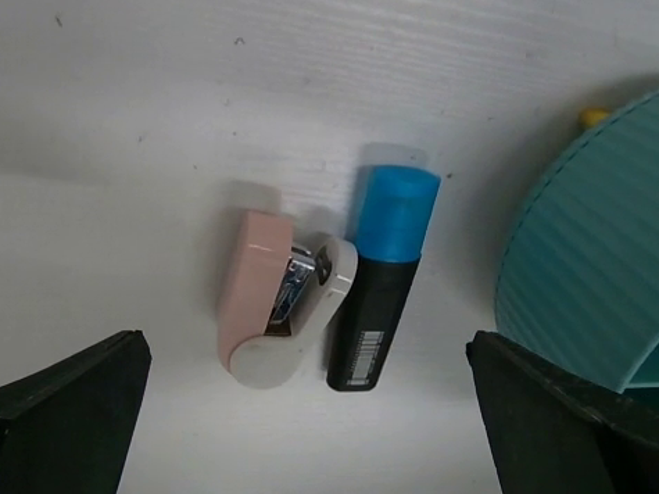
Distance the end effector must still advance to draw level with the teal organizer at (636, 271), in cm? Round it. 1
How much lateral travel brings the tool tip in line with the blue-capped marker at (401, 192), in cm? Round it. right: 3
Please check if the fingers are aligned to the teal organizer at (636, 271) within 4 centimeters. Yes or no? No.
